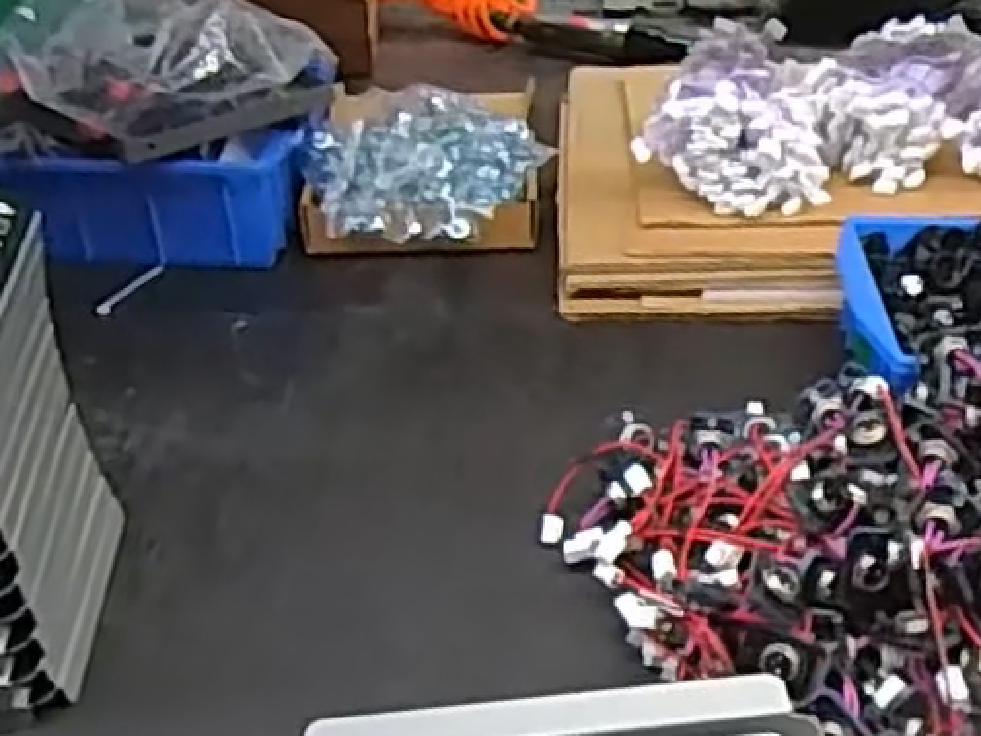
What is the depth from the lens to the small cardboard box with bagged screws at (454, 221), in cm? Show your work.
Edge pixels: (305, 166), (542, 165)
Actual size parallel to the image plane ≈ 18.1 cm
Apparent size = √((542 − 305)² + (166 − 165)²) = 237 px
Focal length ≈ 1270 px
Depth = focal length × actual size / apparent size = 1270 × 18.1 / 237 = 97.0 cm
